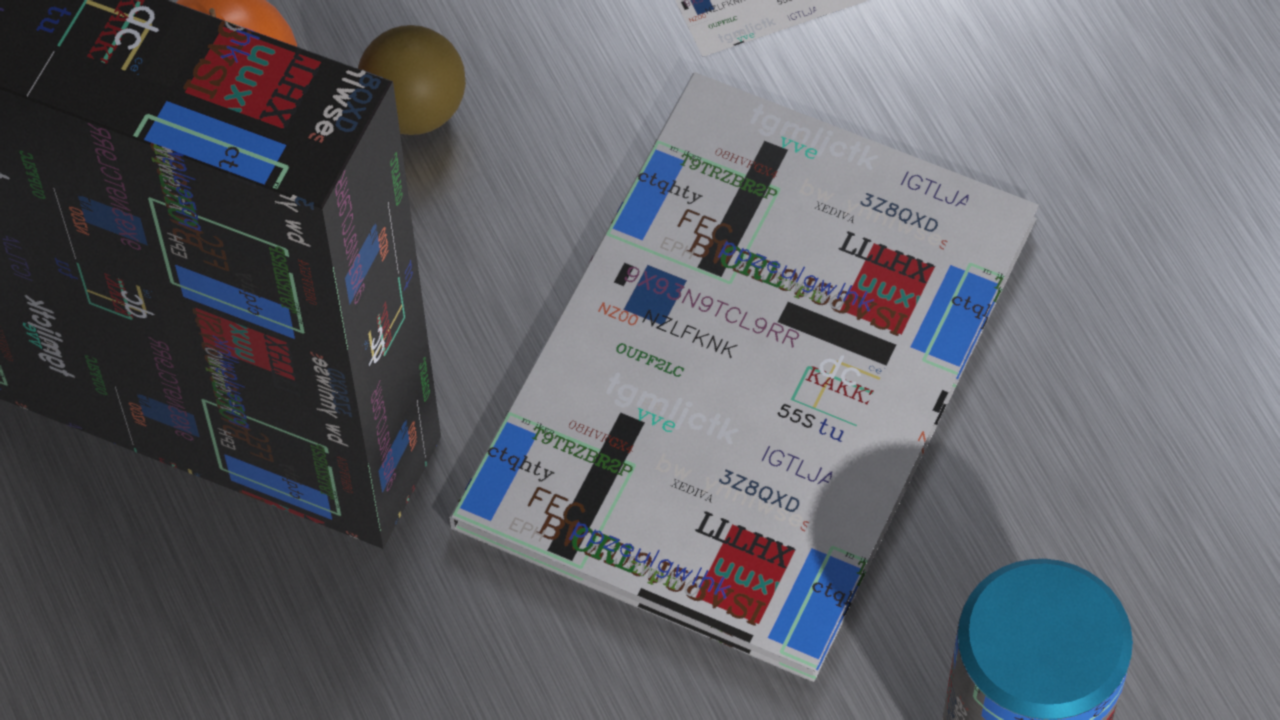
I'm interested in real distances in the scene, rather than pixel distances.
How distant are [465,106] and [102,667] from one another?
0.310 meters

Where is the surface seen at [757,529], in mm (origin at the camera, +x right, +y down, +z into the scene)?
(49, 71, 1445)

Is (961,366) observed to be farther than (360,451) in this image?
Yes

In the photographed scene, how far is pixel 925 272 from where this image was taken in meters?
1.503

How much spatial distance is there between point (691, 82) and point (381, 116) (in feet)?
1.104

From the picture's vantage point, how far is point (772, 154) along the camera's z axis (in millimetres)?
1532

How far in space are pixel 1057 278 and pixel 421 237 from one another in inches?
11.06

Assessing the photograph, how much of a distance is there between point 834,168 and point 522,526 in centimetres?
22.1

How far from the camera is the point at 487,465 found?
1.461 m

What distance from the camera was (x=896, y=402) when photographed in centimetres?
147.3

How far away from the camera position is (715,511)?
4.754 ft

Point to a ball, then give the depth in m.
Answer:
(418, 75), 1.515 m

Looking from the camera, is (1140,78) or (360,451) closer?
(360,451)

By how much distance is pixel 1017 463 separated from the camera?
147.2 cm

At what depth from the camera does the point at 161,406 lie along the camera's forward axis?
4.670 feet

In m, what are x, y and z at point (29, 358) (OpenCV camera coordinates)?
(-0.254, -0.001, 1.439)

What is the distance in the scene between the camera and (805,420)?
4.820ft

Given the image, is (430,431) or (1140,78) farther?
(1140,78)
